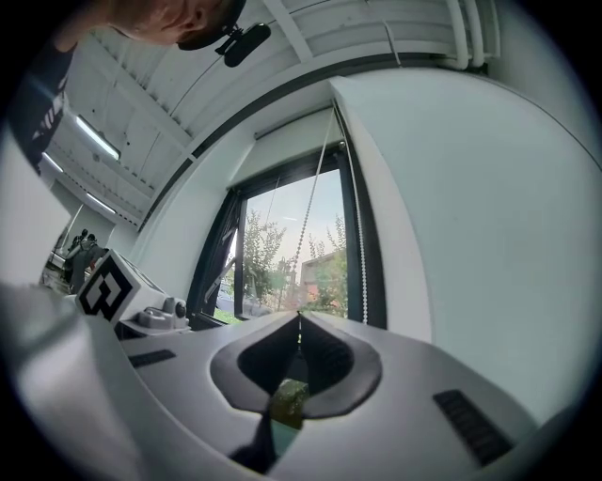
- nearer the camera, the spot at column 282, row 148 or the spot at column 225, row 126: The spot at column 282, row 148
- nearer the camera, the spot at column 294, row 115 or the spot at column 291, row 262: The spot at column 291, row 262
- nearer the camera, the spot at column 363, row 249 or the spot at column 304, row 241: The spot at column 363, row 249
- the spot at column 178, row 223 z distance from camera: 54.2 cm
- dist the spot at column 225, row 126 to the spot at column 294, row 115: 82.7 cm
